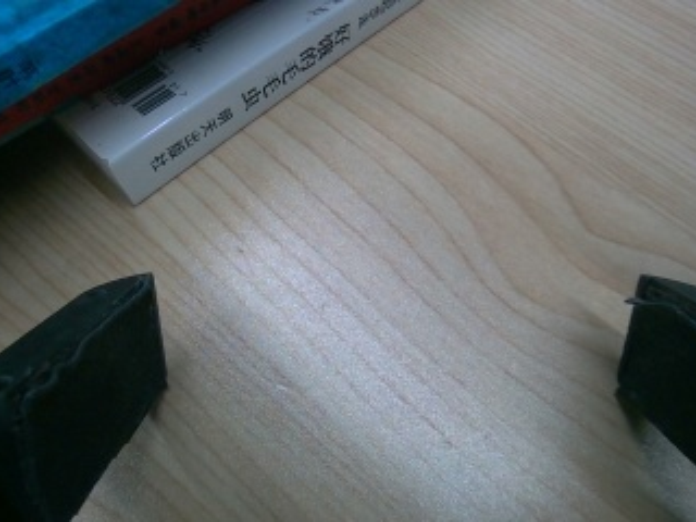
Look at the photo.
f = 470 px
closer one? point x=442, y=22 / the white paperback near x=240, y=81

The white paperback near x=240, y=81.

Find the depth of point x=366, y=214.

About 114 millimetres.

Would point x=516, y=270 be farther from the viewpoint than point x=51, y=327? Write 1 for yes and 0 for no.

1

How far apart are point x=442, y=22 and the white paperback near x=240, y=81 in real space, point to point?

About 69 millimetres.

